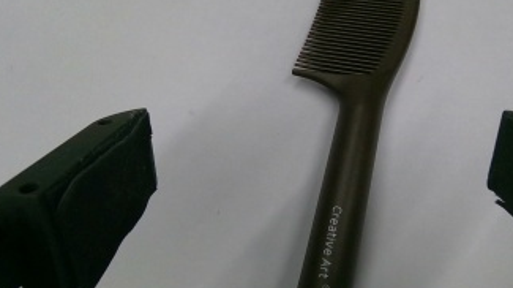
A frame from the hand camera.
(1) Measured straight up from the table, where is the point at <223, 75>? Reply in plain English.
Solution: It's 0.0 in up.
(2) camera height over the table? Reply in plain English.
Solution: It's 5.7 in up.
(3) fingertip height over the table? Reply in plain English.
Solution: The tips are 1.6 in up.
